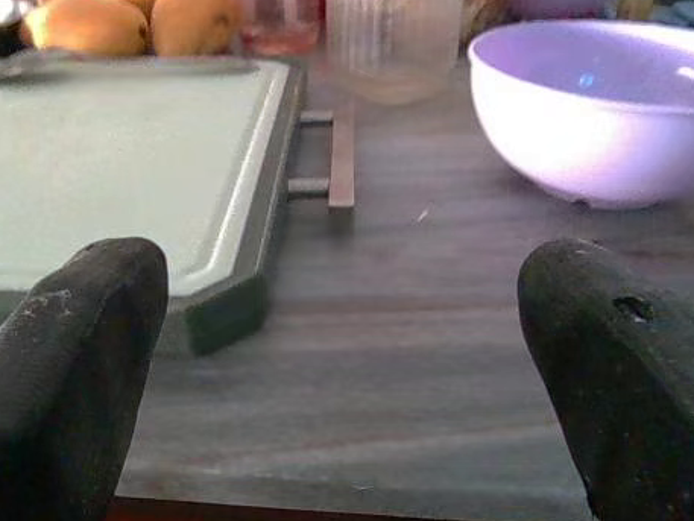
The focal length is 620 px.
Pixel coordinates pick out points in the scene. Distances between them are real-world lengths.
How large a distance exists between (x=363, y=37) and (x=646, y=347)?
1.204ft

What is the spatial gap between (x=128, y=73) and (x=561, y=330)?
38.4cm

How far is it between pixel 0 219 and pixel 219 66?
0.215 meters

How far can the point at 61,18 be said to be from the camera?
0.443 m

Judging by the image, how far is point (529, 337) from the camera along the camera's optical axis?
0.327 feet

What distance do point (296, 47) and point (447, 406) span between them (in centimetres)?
39.7

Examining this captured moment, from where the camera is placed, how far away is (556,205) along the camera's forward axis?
0.295 metres

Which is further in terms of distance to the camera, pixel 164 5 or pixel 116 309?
pixel 164 5

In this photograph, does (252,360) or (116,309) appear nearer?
(116,309)

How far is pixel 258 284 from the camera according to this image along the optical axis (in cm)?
21.4

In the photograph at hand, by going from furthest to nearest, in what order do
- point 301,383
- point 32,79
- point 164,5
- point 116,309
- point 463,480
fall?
point 164,5 → point 32,79 → point 301,383 → point 463,480 → point 116,309

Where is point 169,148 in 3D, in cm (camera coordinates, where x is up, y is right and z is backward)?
(5.6, -8.9, -30.0)

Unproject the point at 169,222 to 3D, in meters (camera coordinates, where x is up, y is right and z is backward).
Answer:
(0.015, -0.070, -0.238)

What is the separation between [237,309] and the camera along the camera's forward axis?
0.684 feet

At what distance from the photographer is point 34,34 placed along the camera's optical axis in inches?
18.51

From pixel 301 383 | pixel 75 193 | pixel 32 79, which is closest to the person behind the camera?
pixel 301 383

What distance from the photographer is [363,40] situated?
0.403 meters

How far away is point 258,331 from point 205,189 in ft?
0.254

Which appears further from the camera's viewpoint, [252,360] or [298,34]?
[298,34]

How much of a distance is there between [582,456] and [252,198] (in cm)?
19.4

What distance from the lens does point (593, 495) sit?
8.1 centimetres

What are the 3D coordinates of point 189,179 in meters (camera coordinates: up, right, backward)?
(0.036, -0.071, -0.271)

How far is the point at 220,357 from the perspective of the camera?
8.15 inches
